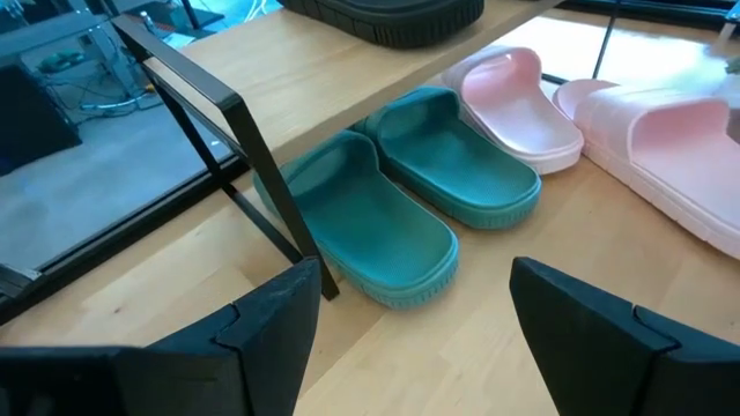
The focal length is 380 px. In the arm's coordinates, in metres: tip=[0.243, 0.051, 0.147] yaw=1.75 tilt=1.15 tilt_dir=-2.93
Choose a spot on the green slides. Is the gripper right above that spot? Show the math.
Green slides: pixel (404, 202)
Spot straight below the gripper: below the image
Gap right in the image ≈ 0.006 m
Gap up in the image ≈ 0.171 m
Image right, in the arm's axes = (cos(yaw), sin(yaw)) = (cos(1.75), sin(1.75)) = (-0.178, 0.984)
Image up, in the arm's axes = (-sin(yaw), cos(yaw)) = (-0.984, -0.178)
Move = gap right × image right + gap up × image up = 0.006 × (-0.178, 0.984) + 0.171 × (-0.984, -0.178) = (-0.169, -0.025) m
Target = tip + move = (0.243, 0.051) + (-0.169, -0.025) = (0.074, 0.026) m
Distance to move = √((-0.169)² + (-0.025)²) = 0.171 m
Lined up (within 0.02 m)? 0.171 ≥ 0.02, so no
